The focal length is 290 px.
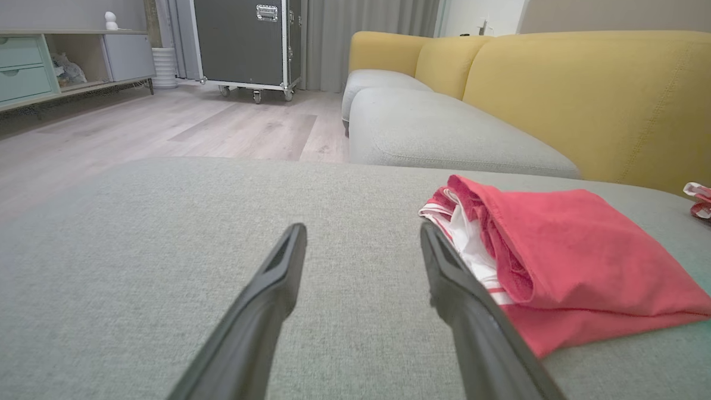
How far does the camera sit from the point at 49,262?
0.227 meters

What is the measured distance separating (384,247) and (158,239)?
0.665 ft

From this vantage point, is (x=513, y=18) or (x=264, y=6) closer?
(x=513, y=18)

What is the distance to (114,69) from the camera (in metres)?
2.075

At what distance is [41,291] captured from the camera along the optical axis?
20.1cm

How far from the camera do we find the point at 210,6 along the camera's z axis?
7.246 feet

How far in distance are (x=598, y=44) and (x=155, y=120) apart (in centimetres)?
224.8

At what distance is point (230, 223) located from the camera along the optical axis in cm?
28.4

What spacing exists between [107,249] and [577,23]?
5.708 feet

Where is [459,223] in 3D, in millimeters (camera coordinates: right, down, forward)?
(102, 23, 282)

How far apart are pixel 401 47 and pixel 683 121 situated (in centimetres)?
234.1

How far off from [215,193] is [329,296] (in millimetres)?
206

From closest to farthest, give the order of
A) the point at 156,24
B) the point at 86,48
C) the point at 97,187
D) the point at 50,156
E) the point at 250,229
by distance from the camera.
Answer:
1. the point at 250,229
2. the point at 97,187
3. the point at 50,156
4. the point at 86,48
5. the point at 156,24

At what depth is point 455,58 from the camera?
1.738 metres

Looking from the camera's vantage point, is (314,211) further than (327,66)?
No

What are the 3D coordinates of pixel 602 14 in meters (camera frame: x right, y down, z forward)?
(0.974, -0.735, 1.092)

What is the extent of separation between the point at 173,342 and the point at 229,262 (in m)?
0.073

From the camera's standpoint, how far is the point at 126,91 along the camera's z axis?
2555 millimetres

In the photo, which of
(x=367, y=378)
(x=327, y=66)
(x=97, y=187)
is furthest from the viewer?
(x=327, y=66)

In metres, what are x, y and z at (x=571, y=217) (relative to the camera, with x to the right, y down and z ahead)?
(0.192, 0.015, 0.249)

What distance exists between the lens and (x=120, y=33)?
2.088 m

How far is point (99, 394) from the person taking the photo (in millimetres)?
149

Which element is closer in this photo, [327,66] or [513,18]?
[513,18]
